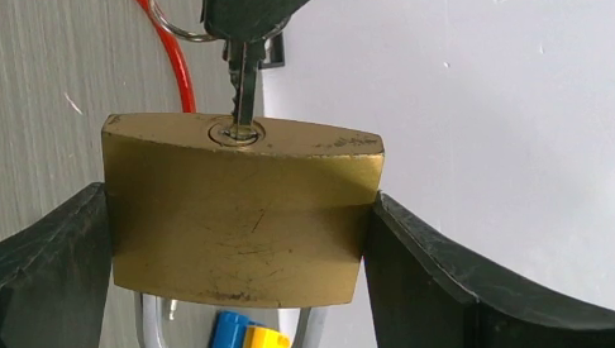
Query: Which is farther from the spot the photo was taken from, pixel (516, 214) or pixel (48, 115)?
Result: pixel (516, 214)
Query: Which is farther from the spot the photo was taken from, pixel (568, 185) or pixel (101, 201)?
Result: pixel (568, 185)
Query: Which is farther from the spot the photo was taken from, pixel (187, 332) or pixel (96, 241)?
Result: pixel (187, 332)
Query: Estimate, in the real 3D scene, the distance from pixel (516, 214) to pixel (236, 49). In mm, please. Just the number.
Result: 613
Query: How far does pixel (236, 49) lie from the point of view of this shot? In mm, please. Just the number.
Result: 119
